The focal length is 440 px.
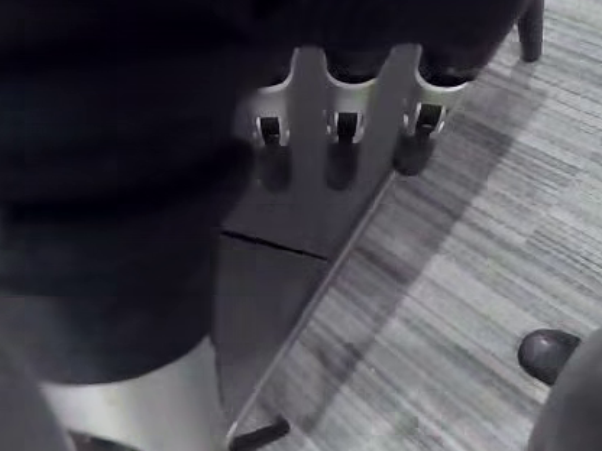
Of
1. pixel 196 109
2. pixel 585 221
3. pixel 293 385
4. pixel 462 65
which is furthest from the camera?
pixel 293 385

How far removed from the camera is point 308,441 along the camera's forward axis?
0.679 metres

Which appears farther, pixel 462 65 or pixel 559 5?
pixel 559 5

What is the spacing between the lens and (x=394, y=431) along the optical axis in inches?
24.29

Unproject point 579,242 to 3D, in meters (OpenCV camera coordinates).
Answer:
(0.352, 0.022, 0.564)

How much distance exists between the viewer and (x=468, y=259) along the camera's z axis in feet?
2.036

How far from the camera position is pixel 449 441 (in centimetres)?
57.9

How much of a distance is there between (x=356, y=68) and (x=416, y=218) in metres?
0.576

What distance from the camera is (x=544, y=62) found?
2.091 ft

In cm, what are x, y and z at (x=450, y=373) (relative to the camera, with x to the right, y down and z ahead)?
(21.1, 20.9, 59.7)

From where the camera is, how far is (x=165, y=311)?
66 mm

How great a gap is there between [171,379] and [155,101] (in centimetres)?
4.7

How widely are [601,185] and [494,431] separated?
0.344 meters

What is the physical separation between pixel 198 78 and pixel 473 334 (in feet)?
2.041

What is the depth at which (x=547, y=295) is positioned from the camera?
0.565 meters

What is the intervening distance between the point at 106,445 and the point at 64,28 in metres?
0.059

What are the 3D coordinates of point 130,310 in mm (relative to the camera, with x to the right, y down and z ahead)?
(-25, 12, 61)

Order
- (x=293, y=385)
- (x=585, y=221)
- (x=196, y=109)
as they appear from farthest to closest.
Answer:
(x=293, y=385)
(x=585, y=221)
(x=196, y=109)

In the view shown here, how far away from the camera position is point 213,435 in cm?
8.6

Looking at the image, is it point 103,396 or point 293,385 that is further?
point 293,385

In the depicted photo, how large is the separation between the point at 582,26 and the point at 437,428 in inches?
22.63

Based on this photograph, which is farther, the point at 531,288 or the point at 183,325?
the point at 531,288

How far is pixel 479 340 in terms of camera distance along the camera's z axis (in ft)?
1.936
